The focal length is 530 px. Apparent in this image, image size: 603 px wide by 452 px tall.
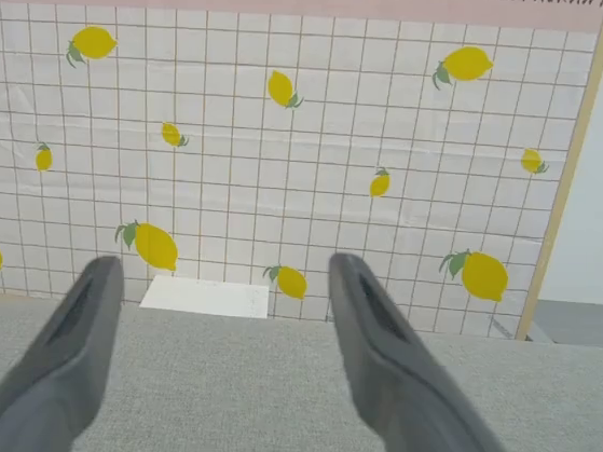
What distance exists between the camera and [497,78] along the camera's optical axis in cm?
91.5

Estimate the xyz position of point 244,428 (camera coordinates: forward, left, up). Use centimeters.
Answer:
(34.3, 3.7, -13.2)

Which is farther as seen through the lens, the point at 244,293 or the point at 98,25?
the point at 244,293

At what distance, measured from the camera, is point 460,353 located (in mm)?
463

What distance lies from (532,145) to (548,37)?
169mm

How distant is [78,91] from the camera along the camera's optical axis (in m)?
0.883

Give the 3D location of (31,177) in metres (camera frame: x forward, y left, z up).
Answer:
(0.937, 0.509, 0.095)

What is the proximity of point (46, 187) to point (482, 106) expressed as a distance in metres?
0.779

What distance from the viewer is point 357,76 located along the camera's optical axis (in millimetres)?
904

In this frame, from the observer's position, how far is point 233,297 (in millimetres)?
984

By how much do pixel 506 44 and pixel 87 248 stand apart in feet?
2.652

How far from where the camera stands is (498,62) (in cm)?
90.7

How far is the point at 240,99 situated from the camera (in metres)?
0.905

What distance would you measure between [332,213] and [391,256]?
0.446 feet

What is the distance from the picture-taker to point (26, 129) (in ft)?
2.964

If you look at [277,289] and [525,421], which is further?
[277,289]

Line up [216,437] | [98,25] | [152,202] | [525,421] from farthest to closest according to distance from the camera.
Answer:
1. [152,202]
2. [98,25]
3. [525,421]
4. [216,437]

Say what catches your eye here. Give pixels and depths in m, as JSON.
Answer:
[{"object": "lemon panel", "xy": [217, 135], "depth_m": 0.925}]
